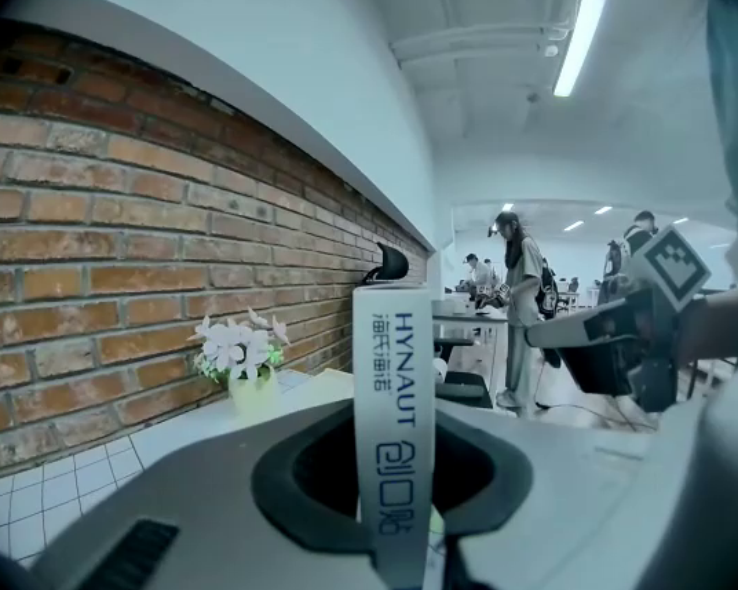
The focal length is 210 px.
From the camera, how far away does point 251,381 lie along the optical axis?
0.35 m

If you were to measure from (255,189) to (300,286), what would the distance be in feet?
1.06

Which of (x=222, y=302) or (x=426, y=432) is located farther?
(x=222, y=302)

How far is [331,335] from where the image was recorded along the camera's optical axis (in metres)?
0.83

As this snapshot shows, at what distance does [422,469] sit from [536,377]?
6.768 feet

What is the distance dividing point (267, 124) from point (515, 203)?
309.1 cm

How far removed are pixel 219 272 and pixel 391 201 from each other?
90.4cm

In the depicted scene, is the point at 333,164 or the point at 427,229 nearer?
the point at 333,164

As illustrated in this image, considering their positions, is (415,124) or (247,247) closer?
(247,247)

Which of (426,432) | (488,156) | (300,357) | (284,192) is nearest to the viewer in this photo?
(426,432)

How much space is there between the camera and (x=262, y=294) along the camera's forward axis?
0.54 metres

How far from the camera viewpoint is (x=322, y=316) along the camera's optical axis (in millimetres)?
784

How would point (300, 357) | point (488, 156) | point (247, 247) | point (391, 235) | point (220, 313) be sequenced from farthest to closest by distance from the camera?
point (488, 156) → point (391, 235) → point (300, 357) → point (247, 247) → point (220, 313)

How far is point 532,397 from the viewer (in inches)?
54.50

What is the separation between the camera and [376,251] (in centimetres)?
123.7

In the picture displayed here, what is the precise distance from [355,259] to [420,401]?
38.28 inches

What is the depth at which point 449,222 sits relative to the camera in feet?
8.73

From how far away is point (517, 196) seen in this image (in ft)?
7.32

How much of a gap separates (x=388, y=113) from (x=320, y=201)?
842 mm

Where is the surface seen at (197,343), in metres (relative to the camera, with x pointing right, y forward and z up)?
(-0.370, 0.374, -0.105)

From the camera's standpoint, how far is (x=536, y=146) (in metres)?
1.99

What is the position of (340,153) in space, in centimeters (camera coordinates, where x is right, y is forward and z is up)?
(-9.8, 61.3, 46.9)

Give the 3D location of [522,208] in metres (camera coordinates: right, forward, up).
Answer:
(3.526, 3.912, 2.008)
